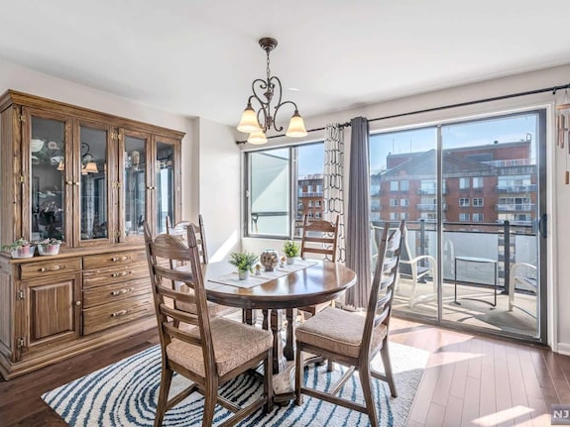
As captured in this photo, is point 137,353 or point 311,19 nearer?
point 311,19

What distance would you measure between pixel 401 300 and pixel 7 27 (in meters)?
4.42

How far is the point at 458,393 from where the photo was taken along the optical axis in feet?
6.99

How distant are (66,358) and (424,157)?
407 centimetres

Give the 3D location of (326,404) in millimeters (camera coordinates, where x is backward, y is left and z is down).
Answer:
(-2019, -276, 1271)

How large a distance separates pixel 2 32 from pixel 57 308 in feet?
7.13

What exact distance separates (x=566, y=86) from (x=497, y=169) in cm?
85

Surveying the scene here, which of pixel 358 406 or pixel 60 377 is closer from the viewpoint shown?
pixel 358 406

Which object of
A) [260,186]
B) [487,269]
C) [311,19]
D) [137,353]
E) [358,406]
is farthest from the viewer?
[260,186]

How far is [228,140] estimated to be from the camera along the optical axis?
4699 mm

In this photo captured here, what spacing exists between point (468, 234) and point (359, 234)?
1144mm

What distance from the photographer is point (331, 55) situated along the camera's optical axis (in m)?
2.54

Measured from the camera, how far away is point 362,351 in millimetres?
1724

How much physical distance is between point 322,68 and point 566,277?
2.87 metres

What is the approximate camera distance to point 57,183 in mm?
2741

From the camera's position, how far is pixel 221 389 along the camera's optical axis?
2.18m

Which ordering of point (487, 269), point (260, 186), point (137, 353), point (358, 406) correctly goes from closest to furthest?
1. point (358, 406)
2. point (137, 353)
3. point (487, 269)
4. point (260, 186)

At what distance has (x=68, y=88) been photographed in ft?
9.87

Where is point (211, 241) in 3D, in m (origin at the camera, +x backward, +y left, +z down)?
(-4.44, 1.07, 0.41)

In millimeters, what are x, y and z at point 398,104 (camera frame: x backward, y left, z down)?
(-3530, -1311, -1265)

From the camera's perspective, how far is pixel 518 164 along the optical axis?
301 centimetres

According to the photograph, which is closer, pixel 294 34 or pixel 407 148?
pixel 294 34

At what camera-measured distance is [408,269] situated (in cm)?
362
